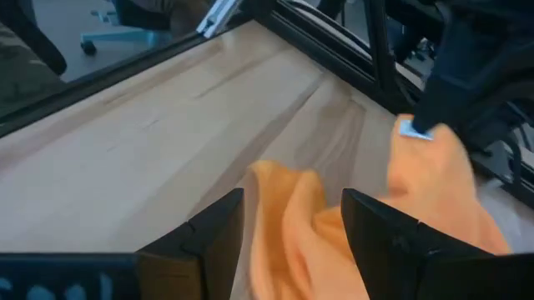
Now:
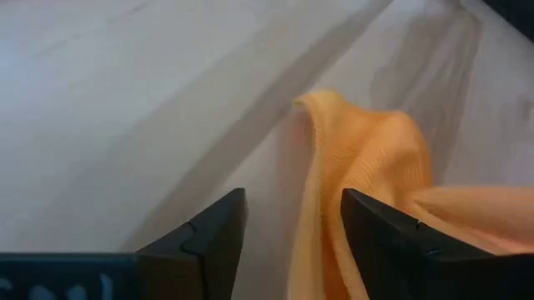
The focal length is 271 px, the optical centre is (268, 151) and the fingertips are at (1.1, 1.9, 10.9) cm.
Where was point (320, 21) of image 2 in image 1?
[262, 117]
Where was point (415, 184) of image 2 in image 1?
[322, 208]
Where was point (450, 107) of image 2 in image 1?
[345, 164]
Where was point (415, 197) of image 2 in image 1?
[320, 217]
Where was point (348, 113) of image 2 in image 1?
[279, 172]
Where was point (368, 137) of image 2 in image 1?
[293, 186]
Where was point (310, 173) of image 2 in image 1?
[258, 212]
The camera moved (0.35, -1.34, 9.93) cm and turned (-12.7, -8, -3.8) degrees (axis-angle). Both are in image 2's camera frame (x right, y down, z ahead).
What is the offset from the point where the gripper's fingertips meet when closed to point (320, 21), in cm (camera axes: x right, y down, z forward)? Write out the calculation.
Same point in image 1: (262, 117)
Lens distortion: small
Without the rotation = (262, 117) rotated by (12.7, 8, 3.8) degrees = (305, 54)
Shift in y = 54 − 21 = 33 px
Pixels from centre = 54 − 151 = -97 px
Depth = (focal length × move down − pixels from centre × move ahead) / shift = (271 × (-1.34) − (-97) × 9.93) / 33 = (-363.14 − (-963.21)) / 33 = 600.07 / 33 = 18.2 cm
Right of the camera = (x − centre x) × depth / focal length = (320 − 268) × 18.2 / 271 = 3.5 cm
Down from the camera = (y − centre y) × depth / focal length = (21 − 151) × 18.2 / 271 = -8.7 cm
Offset = (right, down, depth) − fingertips = (3.5, -8.7, 18.2) − (1.1, 1.9, 10.9) = (2.4, -10.6, 7.3) cm
Between the fingers? no
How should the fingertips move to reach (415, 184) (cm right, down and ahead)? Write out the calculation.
Same point in image 1: (322, 208)
Lens distortion: small
Without the rotation = (322, 208) rotated by (12.7, 8, 3.8) degrees = (359, 153)
Shift in x = 359 − 415 = -56 px
Pixels from centre = 359 − 268 = 91 px
Depth = (focal length × move right − pixels from centre × move ahead) / shift = (271 × 0.35 − 91 × 9.93) / (-56) = (94.85 − 903.63) / (-56) = -808.78 / (-56) = 14.4 cm
Right of the camera = (x − centre x) × depth / focal length = (415 − 268) × 14.4 / 271 = 7.8 cm
Down from the camera = (y − centre y) × depth / focal length = (184 − 151) × 14.4 / 271 = 1.8 cm
Offset = (right, down, depth) − fingertips = (7.8, 1.8, 14.4) − (1.1, 1.9, 10.9) = (6.7, -0.1, 3.5) cm
Between the fingers? no
